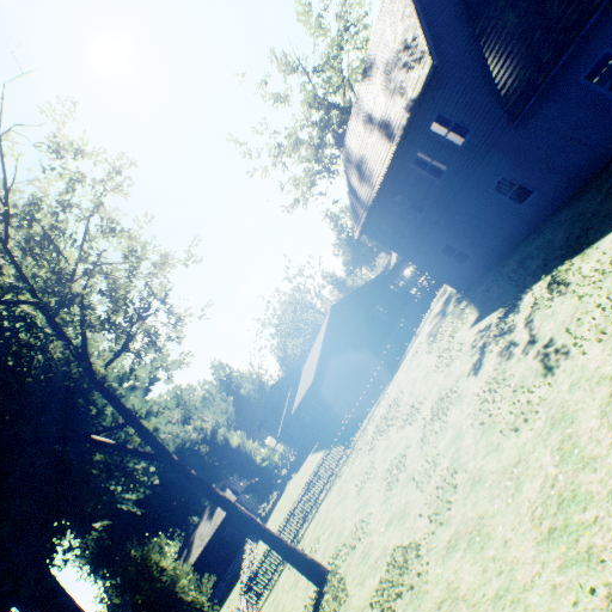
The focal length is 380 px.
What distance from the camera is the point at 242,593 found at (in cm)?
2071

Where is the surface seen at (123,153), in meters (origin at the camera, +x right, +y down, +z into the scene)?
(-7.70, -6.43, 16.23)

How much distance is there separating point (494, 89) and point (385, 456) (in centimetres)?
1496

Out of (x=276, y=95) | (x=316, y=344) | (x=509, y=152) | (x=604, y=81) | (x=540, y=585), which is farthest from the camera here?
(x=316, y=344)

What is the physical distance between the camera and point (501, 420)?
9.09 meters

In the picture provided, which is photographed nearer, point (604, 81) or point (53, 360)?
point (53, 360)

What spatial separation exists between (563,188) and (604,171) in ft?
5.40

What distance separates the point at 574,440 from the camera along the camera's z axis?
254 inches

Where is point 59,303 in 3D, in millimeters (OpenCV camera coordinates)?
(-7979, -85, 12309)

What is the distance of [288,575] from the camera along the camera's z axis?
1881 centimetres

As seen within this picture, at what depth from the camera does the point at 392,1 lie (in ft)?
55.6

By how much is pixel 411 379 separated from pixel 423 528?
11630 mm

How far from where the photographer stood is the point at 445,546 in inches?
314

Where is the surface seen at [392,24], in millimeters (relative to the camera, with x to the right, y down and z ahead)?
(3805, -12319, 17047)

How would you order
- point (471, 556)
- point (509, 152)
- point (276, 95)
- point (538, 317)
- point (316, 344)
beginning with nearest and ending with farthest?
point (471, 556) < point (538, 317) < point (509, 152) < point (276, 95) < point (316, 344)

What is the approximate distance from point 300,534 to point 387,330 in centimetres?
1810

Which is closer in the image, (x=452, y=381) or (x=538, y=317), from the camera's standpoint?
(x=538, y=317)

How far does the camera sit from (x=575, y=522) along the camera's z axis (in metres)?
5.40

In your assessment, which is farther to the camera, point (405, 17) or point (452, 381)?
point (405, 17)

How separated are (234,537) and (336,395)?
2831 centimetres

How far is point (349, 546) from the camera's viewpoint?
1314 cm

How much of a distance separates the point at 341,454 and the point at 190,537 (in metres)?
29.8

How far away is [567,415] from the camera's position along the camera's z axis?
23.0ft
